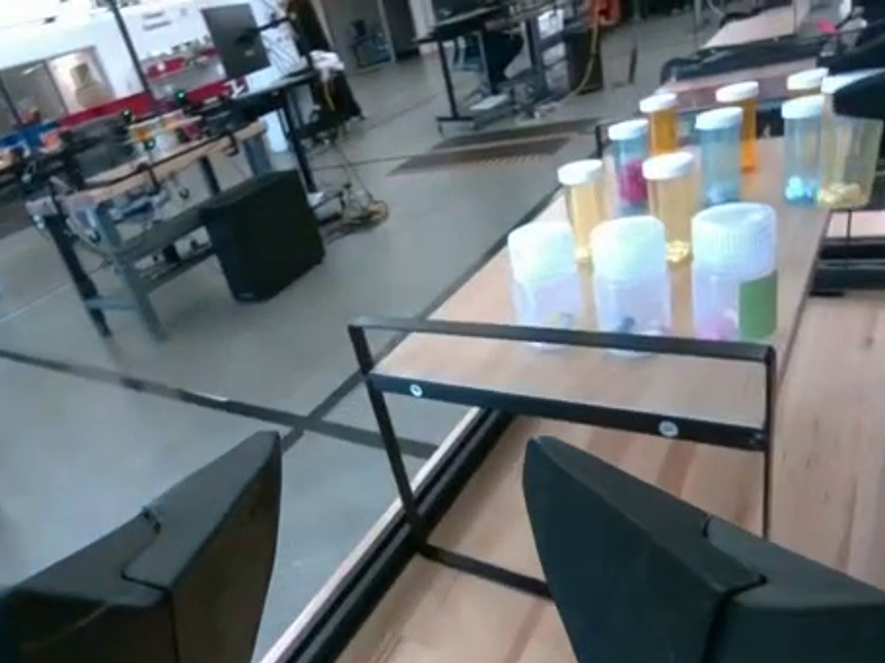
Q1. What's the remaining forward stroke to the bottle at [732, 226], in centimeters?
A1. 16.2cm

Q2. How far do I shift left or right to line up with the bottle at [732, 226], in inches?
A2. 5.6in right

